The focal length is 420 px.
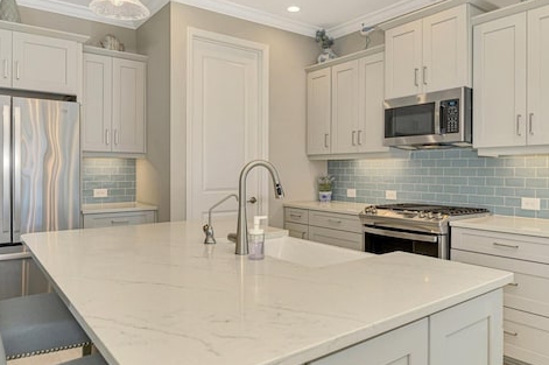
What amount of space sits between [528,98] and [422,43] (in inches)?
36.5

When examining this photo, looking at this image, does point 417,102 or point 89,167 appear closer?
point 417,102

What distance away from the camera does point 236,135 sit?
13.5ft

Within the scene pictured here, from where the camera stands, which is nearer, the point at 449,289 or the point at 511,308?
the point at 449,289

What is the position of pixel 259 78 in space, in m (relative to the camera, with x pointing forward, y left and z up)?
(4.24, 0.15, 1.05)

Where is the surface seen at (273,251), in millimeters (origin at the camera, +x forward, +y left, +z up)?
(2201, 4, -353)

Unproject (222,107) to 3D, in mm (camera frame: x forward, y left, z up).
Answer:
(4032, 496, 713)

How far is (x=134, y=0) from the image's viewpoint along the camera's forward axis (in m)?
2.13

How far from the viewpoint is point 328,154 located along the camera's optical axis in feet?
14.3

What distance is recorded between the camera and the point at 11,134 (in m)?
3.16

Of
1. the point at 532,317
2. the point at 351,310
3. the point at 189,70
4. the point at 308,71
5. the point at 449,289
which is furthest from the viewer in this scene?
the point at 308,71

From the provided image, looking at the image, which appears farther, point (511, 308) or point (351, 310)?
point (511, 308)

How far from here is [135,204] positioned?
4.12 metres

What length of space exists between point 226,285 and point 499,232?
2019 mm

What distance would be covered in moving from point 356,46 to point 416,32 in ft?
3.67

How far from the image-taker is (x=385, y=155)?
3827mm

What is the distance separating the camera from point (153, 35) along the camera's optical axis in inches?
155

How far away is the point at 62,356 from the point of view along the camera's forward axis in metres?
2.97

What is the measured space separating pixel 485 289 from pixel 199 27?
3.27 meters

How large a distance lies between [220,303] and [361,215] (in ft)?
8.17

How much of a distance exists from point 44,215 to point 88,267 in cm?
205

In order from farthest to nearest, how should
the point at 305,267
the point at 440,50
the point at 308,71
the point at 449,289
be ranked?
1. the point at 308,71
2. the point at 440,50
3. the point at 305,267
4. the point at 449,289

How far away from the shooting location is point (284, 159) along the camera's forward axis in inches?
174
